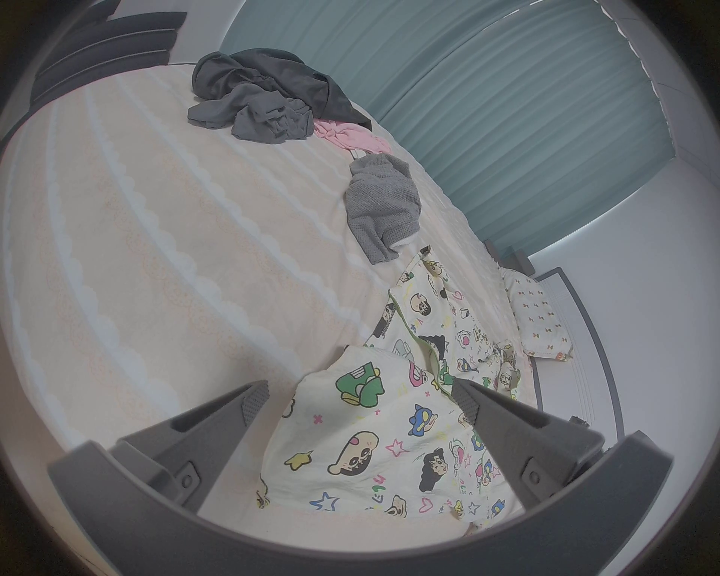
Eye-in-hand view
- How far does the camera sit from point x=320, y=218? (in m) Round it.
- Along the camera's viewing axis, point x=320, y=218 is 0.25m out.
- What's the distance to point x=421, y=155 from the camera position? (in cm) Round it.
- Point x=421, y=155 appears at a camera distance of 120cm.
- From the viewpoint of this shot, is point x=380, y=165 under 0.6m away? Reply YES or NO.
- YES
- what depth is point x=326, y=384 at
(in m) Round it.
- Point x=326, y=384 has a depth from the camera of 0.15m.
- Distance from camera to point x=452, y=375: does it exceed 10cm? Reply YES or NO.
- YES
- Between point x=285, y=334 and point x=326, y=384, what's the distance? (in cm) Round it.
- The estimated distance from point x=326, y=384 to point x=285, y=334 is 6cm.
